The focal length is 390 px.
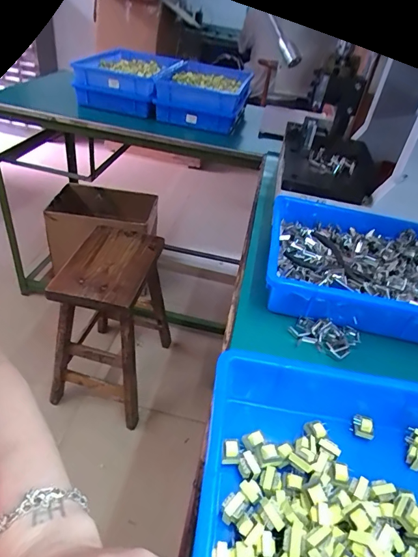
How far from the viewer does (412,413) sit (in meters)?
0.39

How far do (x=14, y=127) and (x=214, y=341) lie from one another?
175.6cm

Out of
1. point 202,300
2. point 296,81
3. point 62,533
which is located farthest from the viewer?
point 202,300

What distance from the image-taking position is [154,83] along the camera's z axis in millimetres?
1041

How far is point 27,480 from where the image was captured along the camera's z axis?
0.793ft

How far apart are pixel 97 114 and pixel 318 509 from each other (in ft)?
3.53

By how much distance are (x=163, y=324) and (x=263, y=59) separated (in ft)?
5.55

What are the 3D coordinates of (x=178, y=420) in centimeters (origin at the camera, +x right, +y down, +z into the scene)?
(-9.1, 43.0, 117.1)

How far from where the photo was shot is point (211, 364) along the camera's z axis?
1.31m

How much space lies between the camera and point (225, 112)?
41.59 inches

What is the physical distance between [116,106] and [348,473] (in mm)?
1041

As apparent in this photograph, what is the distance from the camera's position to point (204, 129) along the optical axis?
3.524 feet

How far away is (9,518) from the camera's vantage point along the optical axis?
0.21m

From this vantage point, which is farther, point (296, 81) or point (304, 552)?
point (296, 81)

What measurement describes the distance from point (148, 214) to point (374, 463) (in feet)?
4.23

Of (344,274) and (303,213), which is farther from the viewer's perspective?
(303,213)

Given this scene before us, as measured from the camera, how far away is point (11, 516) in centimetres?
21.3

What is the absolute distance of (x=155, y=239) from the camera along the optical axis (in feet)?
3.57

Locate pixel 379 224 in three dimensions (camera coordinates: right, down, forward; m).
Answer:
(0.280, -0.088, 0.638)

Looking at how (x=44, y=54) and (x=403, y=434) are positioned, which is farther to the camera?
(x=44, y=54)

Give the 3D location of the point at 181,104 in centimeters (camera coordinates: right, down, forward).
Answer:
(-7.3, -47.1, 104.9)

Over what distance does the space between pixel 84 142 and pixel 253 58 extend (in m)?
1.37

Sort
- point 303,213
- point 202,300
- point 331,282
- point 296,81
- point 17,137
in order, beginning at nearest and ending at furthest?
point 331,282 → point 303,213 → point 296,81 → point 202,300 → point 17,137
